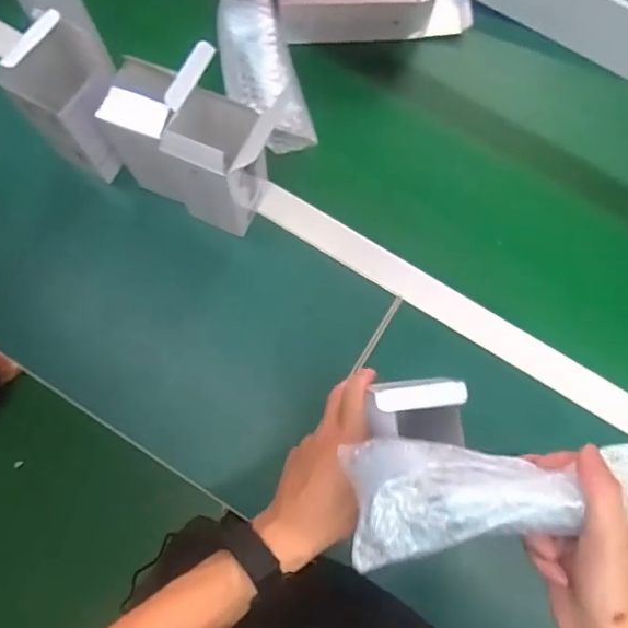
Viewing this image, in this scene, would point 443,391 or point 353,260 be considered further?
point 353,260

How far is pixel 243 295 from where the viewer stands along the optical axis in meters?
0.739

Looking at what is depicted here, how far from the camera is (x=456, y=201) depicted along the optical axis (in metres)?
0.740

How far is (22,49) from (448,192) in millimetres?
478

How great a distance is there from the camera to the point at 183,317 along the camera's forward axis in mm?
792

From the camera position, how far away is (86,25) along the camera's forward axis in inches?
22.96

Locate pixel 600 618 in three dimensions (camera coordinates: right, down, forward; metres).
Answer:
(0.175, 0.186, 0.381)

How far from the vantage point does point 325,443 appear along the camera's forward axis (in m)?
0.470

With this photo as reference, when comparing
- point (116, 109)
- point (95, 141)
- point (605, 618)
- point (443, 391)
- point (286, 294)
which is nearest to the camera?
point (605, 618)

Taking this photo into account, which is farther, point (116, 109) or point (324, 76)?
point (324, 76)

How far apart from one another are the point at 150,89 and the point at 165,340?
34.1 centimetres

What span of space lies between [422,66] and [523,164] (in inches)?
7.58

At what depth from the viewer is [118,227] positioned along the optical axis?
31.34 inches

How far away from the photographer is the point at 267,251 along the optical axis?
2.362ft

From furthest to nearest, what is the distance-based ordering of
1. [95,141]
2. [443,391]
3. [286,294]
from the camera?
[286,294] > [95,141] > [443,391]

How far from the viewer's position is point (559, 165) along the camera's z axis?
697mm

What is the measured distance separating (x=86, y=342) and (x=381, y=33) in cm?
59.5

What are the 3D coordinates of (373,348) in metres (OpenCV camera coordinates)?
(0.068, 0.039, 0.701)

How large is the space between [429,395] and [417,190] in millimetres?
367

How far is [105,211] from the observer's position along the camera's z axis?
2.601ft

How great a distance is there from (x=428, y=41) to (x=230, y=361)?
19.02 inches

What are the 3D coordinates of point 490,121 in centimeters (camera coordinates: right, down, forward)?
(20.9, -22.8, 72.5)

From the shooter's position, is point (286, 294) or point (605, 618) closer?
point (605, 618)
